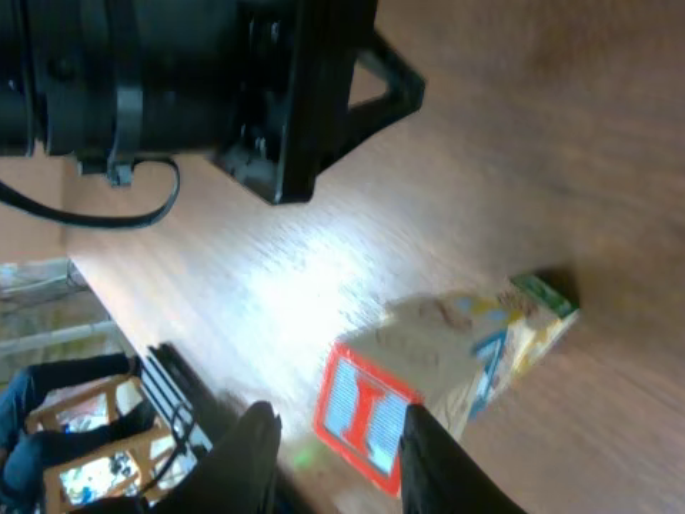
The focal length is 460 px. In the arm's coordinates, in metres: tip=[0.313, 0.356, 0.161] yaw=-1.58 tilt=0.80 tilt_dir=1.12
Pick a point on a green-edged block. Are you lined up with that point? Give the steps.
Green-edged block: at (543, 299)
Where the gripper would land if it went straight down: (538, 321)
Gap right in the picture ≈ -0.011 m
Gap up in the picture ≈ 0.002 m
Picture right, in the arm's axes = (cos(yaw), sin(yaw)) = (cos(-1.58), sin(-1.58)) = (-0.009, -1.000)
Picture up, in the arm's axes = (-sin(yaw), cos(yaw)) = (1.000, -0.009)
Move = gap right * picture right + gap up * picture up = -0.011 * (-0.009, -1.000) + 0.002 * (1.000, -0.009) = (0.002, 0.011) m
Target = tip + move = (0.313, 0.356) + (0.002, 0.011) = (0.315, 0.367) m
Distance to move = sqrt(0.002^2 + 0.011^2) = 0.011 m
Lined up (within 0.02 m)? 0.011 < 0.02, so yes
